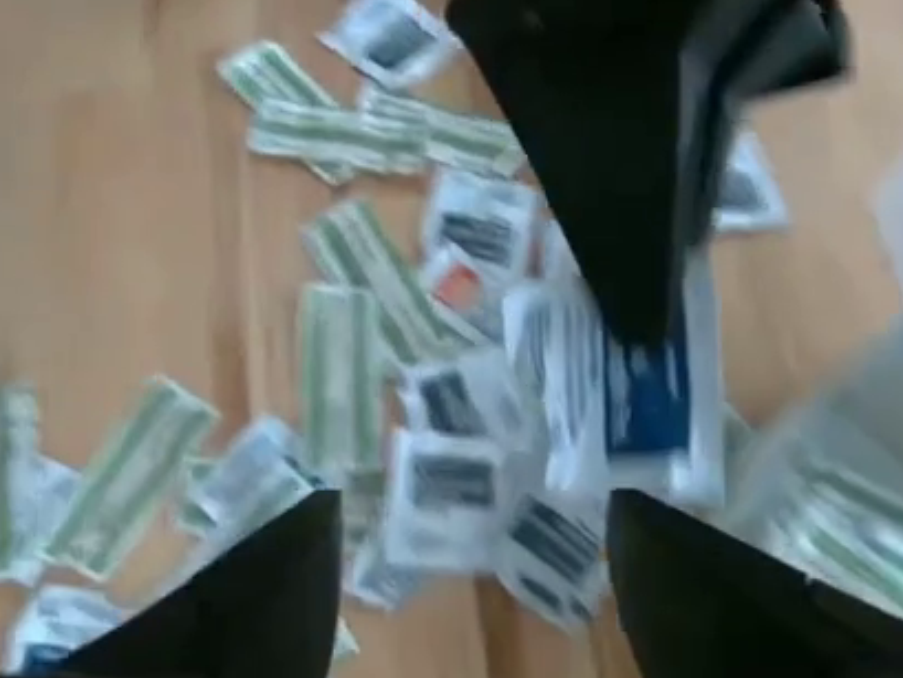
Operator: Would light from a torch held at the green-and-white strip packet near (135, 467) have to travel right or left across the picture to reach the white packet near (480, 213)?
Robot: Right.
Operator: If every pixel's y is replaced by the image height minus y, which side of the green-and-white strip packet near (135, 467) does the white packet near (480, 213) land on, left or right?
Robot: Right.
